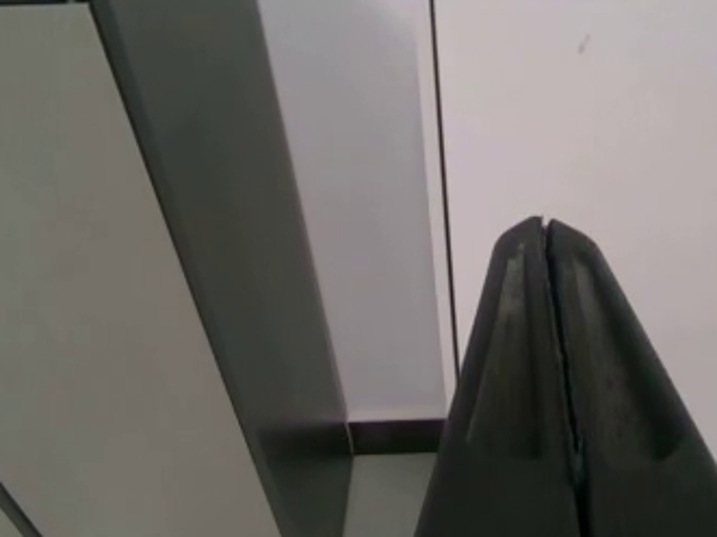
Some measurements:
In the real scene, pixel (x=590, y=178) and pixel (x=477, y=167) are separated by 7.0 cm, point to point.
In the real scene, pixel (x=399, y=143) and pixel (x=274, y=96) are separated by 12.6 cm, point to point.
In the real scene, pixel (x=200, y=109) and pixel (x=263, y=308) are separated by 19.5 cm, point to point.
